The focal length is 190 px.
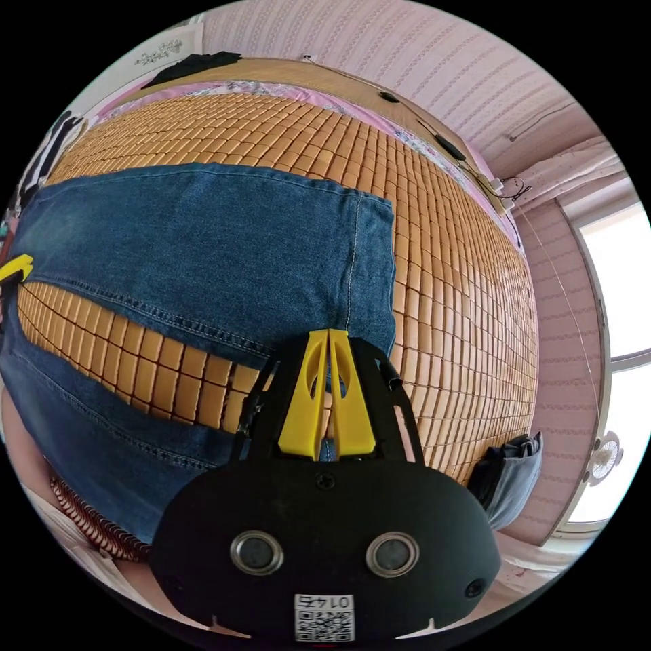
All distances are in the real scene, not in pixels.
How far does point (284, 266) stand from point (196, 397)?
0.490 feet

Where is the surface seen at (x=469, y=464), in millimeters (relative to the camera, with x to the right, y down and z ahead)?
(262, 242, 242)

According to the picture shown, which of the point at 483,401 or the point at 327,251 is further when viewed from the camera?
the point at 483,401

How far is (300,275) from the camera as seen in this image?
0.184 metres

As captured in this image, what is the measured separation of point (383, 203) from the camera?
23.6 centimetres

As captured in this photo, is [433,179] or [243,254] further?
[433,179]

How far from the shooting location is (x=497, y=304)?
327 mm

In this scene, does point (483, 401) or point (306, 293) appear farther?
point (483, 401)

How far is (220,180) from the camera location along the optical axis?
17.1 cm

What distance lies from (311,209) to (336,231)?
0.134 ft

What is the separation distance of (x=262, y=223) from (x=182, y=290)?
0.108 meters

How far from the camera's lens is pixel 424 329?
0.235 m

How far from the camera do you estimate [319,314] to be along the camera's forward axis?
7.21 inches

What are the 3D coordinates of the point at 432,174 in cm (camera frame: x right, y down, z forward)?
(26.4, -39.2, 33.5)

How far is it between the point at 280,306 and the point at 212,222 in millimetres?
124

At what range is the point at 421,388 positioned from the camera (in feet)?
0.714

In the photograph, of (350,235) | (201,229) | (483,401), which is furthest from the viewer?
(483,401)

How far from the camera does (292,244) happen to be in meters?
0.188

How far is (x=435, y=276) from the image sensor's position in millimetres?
260

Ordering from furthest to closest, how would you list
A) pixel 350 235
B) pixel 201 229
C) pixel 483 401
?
pixel 483 401 → pixel 350 235 → pixel 201 229

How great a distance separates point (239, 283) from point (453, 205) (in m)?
0.479

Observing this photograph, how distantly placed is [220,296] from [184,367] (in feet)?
0.240

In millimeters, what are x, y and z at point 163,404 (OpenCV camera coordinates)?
(-151, 66, 130)
